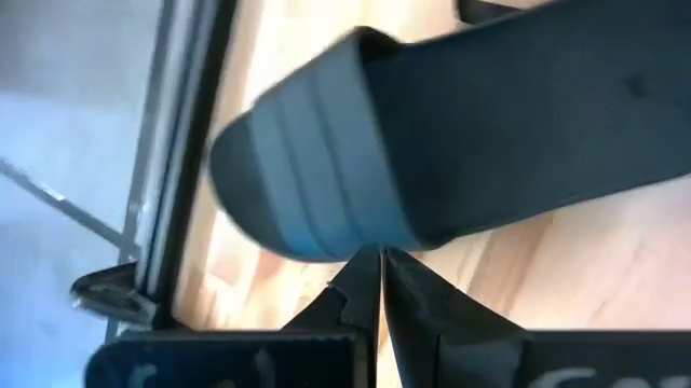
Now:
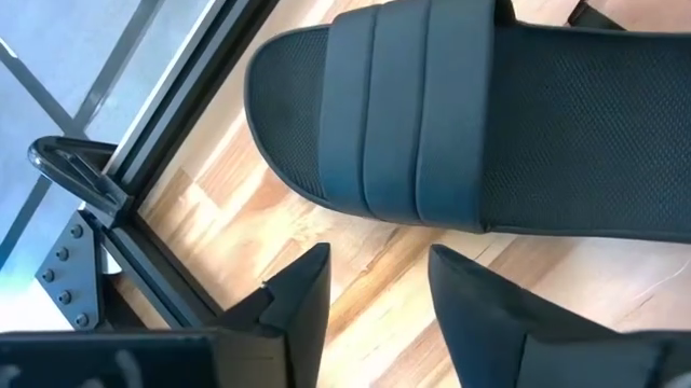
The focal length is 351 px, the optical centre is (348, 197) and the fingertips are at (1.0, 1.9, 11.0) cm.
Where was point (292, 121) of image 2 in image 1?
[257, 197]
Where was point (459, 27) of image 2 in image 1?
[338, 82]
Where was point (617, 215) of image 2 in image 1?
[553, 185]
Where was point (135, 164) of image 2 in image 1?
[154, 275]
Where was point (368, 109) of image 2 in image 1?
[299, 173]
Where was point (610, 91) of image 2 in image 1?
[506, 80]
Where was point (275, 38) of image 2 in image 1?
[223, 131]
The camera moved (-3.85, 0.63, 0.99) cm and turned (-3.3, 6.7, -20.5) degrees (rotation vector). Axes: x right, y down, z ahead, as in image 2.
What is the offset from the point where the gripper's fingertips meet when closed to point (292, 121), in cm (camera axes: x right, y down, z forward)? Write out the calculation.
In image 1: (257, 197)
Lens distortion: small
With the camera's turn undone = (257, 197) rotated by (3.3, -6.7, 20.5) degrees = (222, 136)
Disparity in x = 222 - 292 = -70 px
Pixels from centre = 222 - 348 = -126 px
Depth = (focal length × move right - pixels from centre × move ahead) / disparity = (351 × (-3.85) - (-126) × 0.99) / (-70) = (-1351.35 - (-124.74)) / (-70) = -1226.61 / (-70) = 17.5 cm
Right of the camera = (x - centre x) × depth / focal length = (292 - 348) × 17.5 / 351 = -2.8 cm
Down from the camera = (y - centre y) × depth / focal length = (121 - 197) × 17.5 / 351 = -3.8 cm
Offset = (right, down, depth) - fingertips = (-2.8, -3.8, 17.5) - (1.0, 1.9, 11.0) = (-3.8, -5.7, 6.5) cm
Would closing now pinch that exact spot? no
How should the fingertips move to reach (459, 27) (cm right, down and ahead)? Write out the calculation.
In image 1: (338, 82)
Lens distortion: small
With the camera's turn undone = (338, 82) rotated by (3.3, -6.7, 20.5) degrees = (343, 56)
Disparity in x = 343 - 459 = -116 px
Pixels from centre = 343 - 348 = -5 px
Depth = (focal length × move right - pixels from centre × move ahead) / disparity = (351 × (-3.85) - (-5) × 0.99) / (-116) = (-1351.35 - (-4.95)) / (-116) = -1346.4 / (-116) = 11.6 cm
Right of the camera = (x - centre x) × depth / focal length = (459 - 348) × 11.6 / 351 = 3.7 cm
Down from the camera = (y - centre y) × depth / focal length = (27 - 197) × 11.6 / 351 = -5.6 cm
Offset = (right, down, depth) - fingertips = (3.7, -5.6, 11.6) - (1.0, 1.9, 11.0) = (2.7, -7.5, 0.6) cm
Would closing now pinch that exact spot? no
